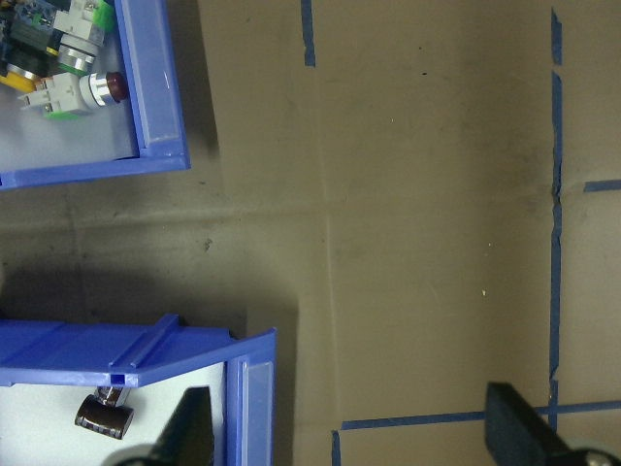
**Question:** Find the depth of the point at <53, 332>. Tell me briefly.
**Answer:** Looks like 428 mm.

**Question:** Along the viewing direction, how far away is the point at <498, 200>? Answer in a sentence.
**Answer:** It's about 448 mm away.

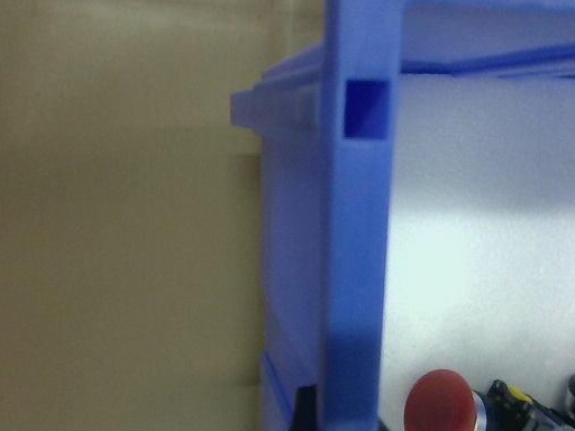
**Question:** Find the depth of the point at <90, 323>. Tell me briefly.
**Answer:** Looks like 275 mm.

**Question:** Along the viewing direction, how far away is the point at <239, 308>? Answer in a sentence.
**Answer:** It's about 284 mm away.

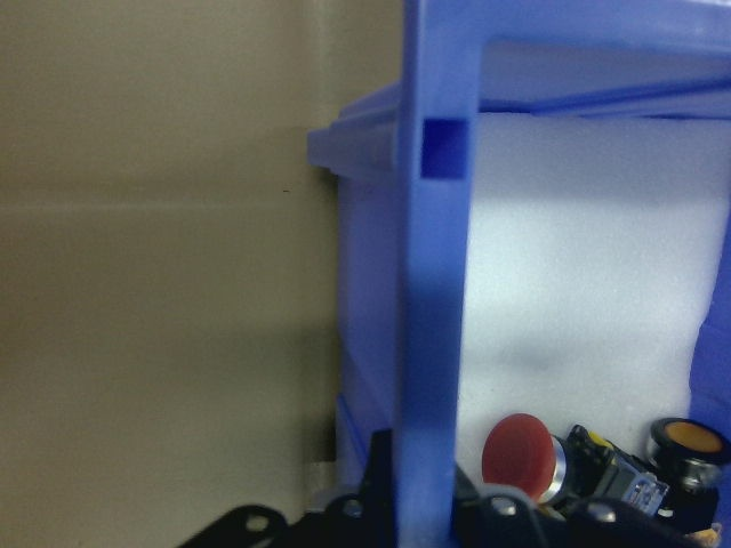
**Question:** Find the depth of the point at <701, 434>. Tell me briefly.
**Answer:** Looks like 247 mm.

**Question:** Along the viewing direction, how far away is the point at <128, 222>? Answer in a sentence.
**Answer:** It's about 224 mm away.

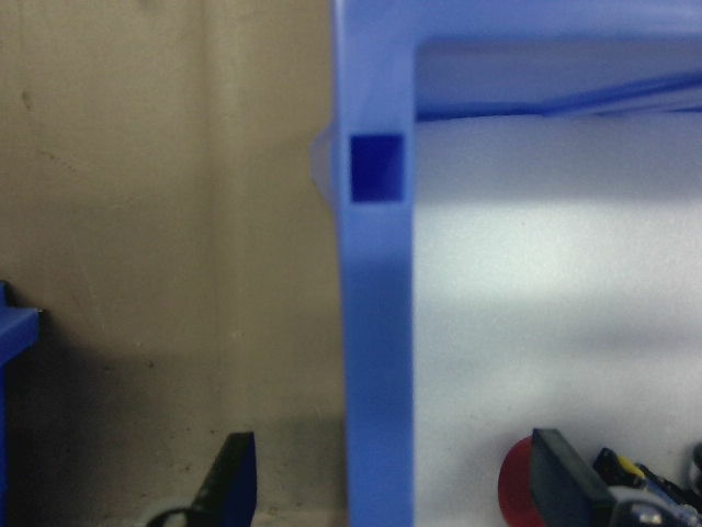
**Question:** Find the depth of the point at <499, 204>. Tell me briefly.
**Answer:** Looks like 198 mm.

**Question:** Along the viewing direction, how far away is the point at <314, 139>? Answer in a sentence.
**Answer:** It's about 203 mm away.

